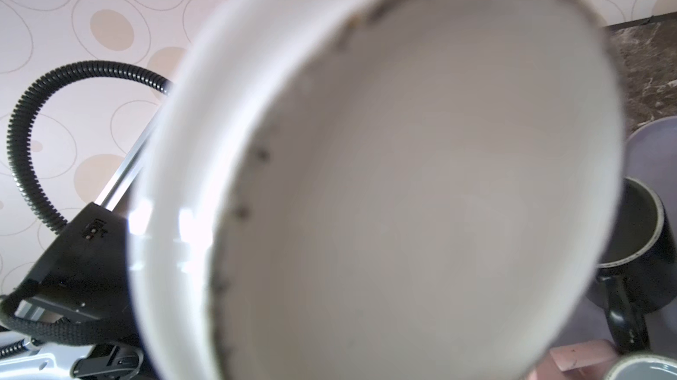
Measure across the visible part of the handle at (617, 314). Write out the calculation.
Real size ≈ 2.2 cm
Opposite edges: (606, 317), (638, 309)
Apparent size = √((638 − 606)² + (317 − 309)²) = 33 px
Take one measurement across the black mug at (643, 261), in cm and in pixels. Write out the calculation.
Real size ≈ 9.9 cm
Opposite edges: (616, 346), (662, 203)
Apparent size = √((662 − 616)² + (346 − 203)²) = 150 px
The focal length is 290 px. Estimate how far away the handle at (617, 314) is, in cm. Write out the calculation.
Depth = focal length × real size / apparent size = 290 × 2.2 / 33 = 19.3 cm
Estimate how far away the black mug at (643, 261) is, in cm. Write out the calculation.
Depth = focal length × real size / apparent size = 290 × 9.9 / 150 = 19.1 cm
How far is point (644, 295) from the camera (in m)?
0.225
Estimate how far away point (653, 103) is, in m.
0.332
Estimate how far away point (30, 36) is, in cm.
45.3
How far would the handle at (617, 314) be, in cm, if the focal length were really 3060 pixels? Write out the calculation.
Depth = focal length × real size / apparent size = 3060 × 2.2 / 33 = 204.0 cm
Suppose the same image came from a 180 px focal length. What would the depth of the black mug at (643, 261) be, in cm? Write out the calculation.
Depth = focal length × real size / apparent size = 180 × 9.9 / 150 = 11.9 cm
